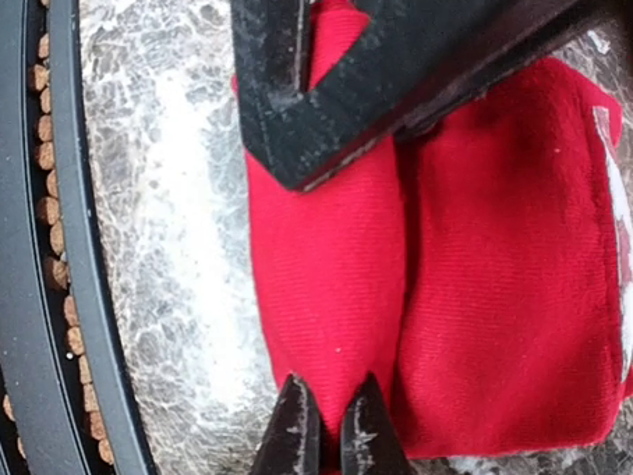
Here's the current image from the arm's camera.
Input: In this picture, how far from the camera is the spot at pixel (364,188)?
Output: 7.7 cm.
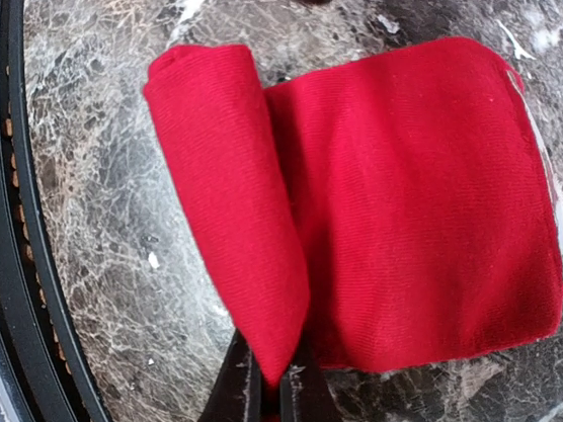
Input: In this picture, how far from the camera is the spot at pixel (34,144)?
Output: 11.0 cm.
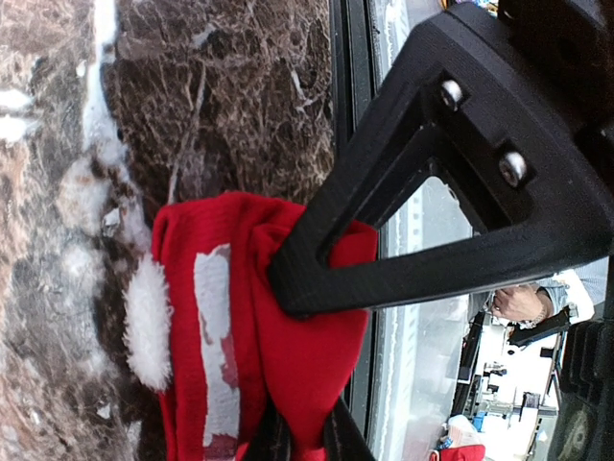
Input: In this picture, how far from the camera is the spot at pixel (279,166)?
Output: 10.3 cm.
